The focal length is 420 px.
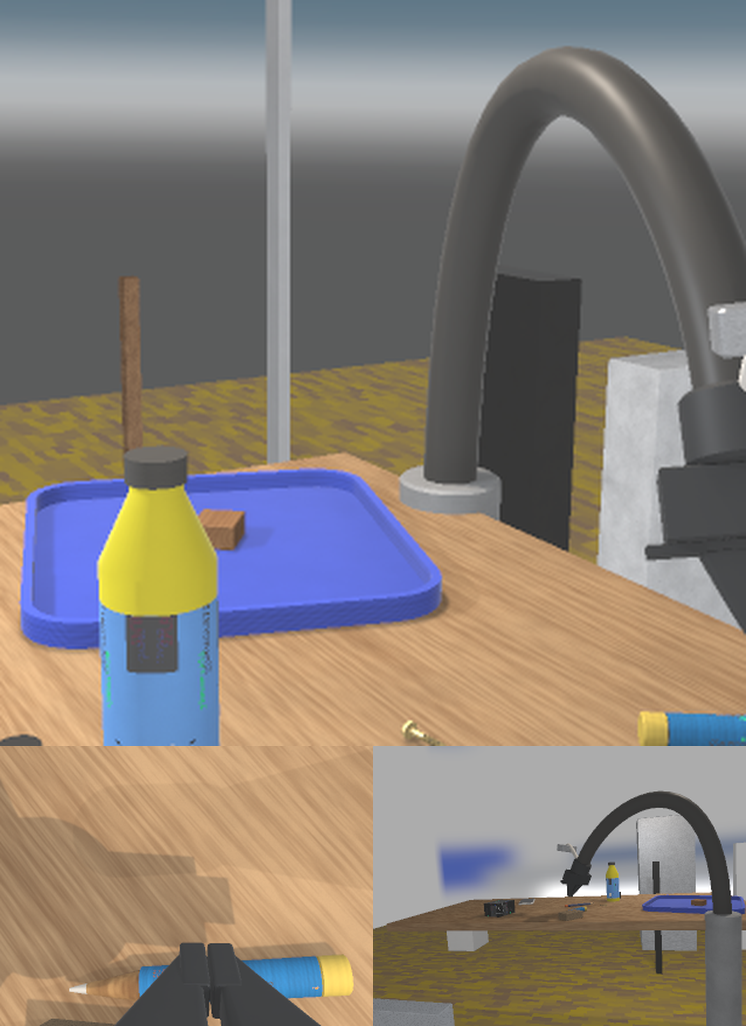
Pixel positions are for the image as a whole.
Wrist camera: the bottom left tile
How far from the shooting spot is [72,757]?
9.32 inches

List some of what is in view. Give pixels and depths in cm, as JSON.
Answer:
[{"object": "marker", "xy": [275, 971], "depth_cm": 20.0}]

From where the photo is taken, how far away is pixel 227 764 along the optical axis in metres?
0.227

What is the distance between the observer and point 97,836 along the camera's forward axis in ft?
0.760

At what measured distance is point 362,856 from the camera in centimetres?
21.7

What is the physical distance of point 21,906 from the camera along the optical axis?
0.233 meters
